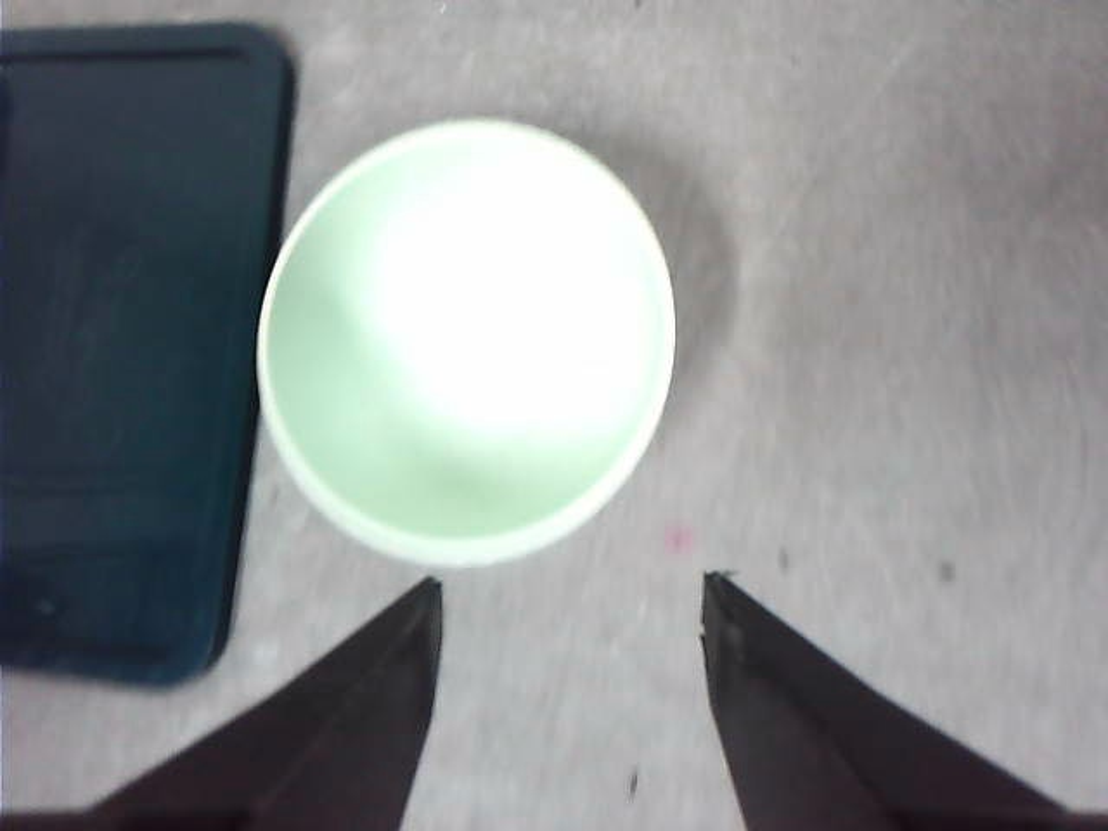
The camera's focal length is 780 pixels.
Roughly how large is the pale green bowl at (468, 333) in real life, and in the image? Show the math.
Actual size: about 14.1 cm
Opposite edges: (466, 122), (466, 563)
Size in pixels = 563 - 122 = 441 px
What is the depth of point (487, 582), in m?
0.294
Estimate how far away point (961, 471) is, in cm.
26.9
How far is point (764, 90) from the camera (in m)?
0.293
